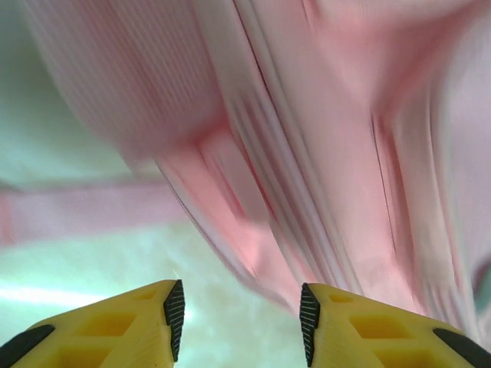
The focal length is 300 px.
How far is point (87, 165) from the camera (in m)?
0.14
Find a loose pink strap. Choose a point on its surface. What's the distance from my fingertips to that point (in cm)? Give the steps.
Where the fingertips would meet: pixel (243, 296), depth ≈ 9.4 cm
Loose pink strap: pixel (84, 211), depth ≈ 14.8 cm
Ahead = object depth - fingertip depth = 14.8 - 9.4 = 5.4 cm
Right of the fingertips ≈ -7.8 cm
Down from the fingertips ≈ -2.2 cm
Distance = √(ahead² + right² + down²) = √(5.4² + (-7.8)² + (-2.2)²) = 9.7 cm
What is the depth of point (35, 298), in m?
0.14
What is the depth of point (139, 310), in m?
0.07
